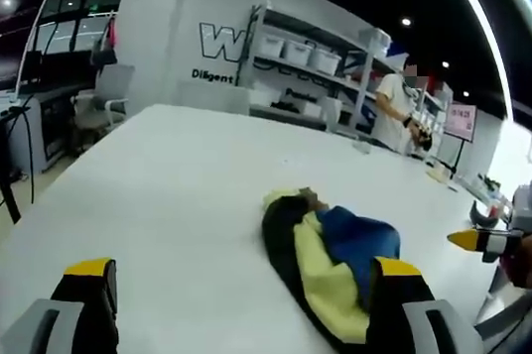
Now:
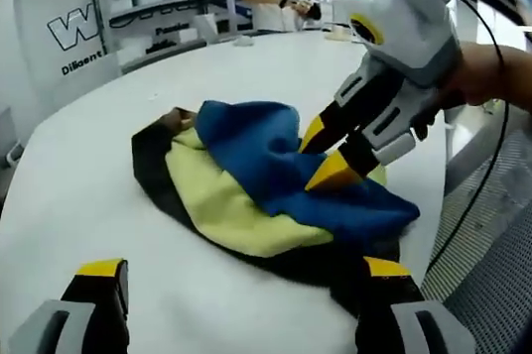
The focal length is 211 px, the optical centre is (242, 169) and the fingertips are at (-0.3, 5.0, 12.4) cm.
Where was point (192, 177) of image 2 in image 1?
[316, 254]
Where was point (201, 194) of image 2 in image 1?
[322, 271]
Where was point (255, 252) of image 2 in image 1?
[339, 335]
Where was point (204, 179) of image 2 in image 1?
[325, 261]
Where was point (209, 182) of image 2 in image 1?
[328, 265]
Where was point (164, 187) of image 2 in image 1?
[281, 250]
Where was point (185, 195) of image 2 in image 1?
[306, 265]
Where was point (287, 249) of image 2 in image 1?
[361, 342]
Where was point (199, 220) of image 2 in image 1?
[310, 289]
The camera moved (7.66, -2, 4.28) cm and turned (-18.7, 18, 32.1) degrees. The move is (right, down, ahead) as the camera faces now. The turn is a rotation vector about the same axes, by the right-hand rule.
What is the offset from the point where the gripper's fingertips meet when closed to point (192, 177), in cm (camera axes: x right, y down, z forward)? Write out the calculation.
In image 1: (316, 254)
Lens distortion: too large to triangulate
Depth by eye ≈ 19.9 cm
Right of the camera ≈ -4.9 cm
Down from the camera ≈ 0.8 cm
Offset = (right, down, depth) - fingertips = (-4.9, 0.8, 19.9) - (-0.3, 5.0, 12.4) = (-4.6, -4.2, 7.5) cm
Between the fingers? no
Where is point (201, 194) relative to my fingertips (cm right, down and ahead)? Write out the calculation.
In image 1: (322, 271)
Lens distortion: too large to triangulate
Depth by eye ≈ 17.6 cm
Right of the camera = (x - centre x) * depth / focal length = (201 - 242) * 17.6 / 211 = -3.4 cm
Down from the camera = (y - centre y) * depth / focal length = (194 - 169) * 17.6 / 211 = 2.1 cm
Offset = (right, down, depth) - fingertips = (-3.4, 2.1, 17.6) - (-0.3, 5.0, 12.4) = (-3.1, -2.9, 5.2) cm
Between the fingers? no
